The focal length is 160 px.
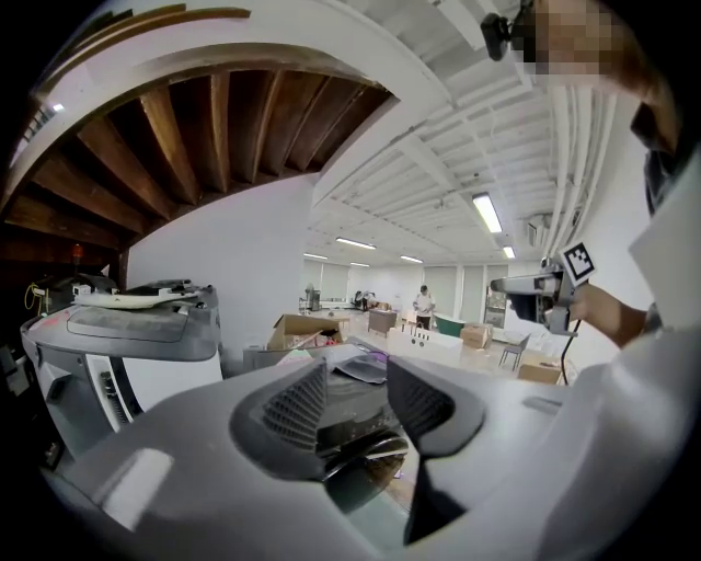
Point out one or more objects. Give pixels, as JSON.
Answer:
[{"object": "round door glass", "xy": [367, 466]}]

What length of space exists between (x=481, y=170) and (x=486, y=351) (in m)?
4.50

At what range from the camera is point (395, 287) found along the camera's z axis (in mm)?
6356

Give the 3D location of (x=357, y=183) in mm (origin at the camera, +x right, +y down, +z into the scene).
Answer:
(62, -1301, 2061)

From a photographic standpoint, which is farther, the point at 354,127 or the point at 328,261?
the point at 328,261

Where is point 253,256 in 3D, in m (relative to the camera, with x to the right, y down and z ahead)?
(-0.945, -0.210, 1.425)

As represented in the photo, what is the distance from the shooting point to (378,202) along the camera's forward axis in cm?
252.1

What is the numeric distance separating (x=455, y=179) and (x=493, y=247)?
3143 millimetres

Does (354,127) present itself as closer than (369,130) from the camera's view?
No

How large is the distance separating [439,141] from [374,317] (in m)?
4.37

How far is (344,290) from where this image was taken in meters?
6.36

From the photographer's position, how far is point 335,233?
14.212ft

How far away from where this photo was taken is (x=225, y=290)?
1.28 m

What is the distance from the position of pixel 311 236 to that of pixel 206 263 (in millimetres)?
3473

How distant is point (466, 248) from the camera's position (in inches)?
156.22

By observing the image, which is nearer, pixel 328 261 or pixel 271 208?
pixel 271 208

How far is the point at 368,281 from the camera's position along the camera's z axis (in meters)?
6.76

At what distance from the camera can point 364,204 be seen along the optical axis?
264.5 cm
